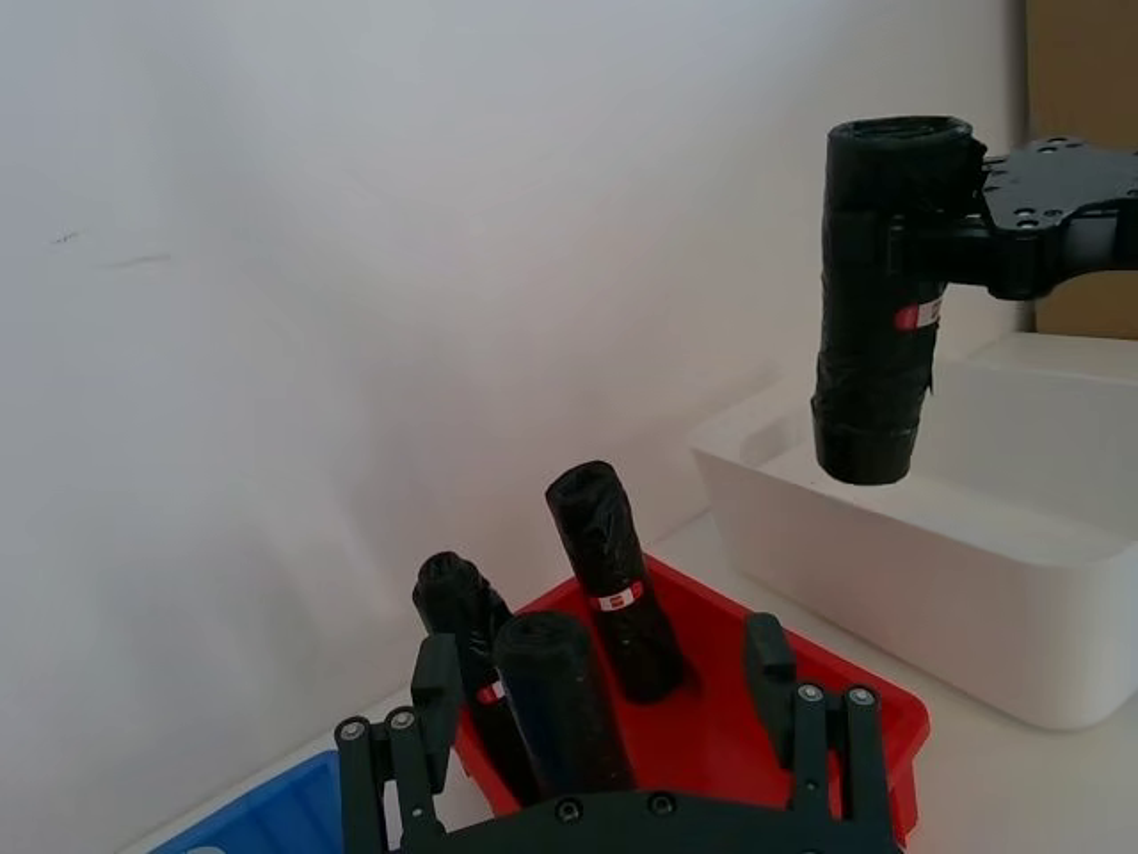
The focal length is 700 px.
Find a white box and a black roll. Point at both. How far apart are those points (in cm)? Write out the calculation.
White box: at (989, 568), depth ≈ 32.8 cm
Black roll: at (587, 499), depth ≈ 39.6 cm
Difference in the image plane ≈ 19.0 cm
Depth difference = 39.6 - 32.8 = 6.8 cm
Distance = sqrt(difference in the image plane^2 + depth difference^2) = sqrt(19.0^2 + 6.8^2) = 20.2 cm
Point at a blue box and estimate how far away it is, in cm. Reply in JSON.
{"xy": [290, 817], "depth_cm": 38.5}
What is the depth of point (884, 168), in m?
0.24
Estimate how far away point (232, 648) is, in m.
0.47
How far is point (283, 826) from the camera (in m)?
0.39
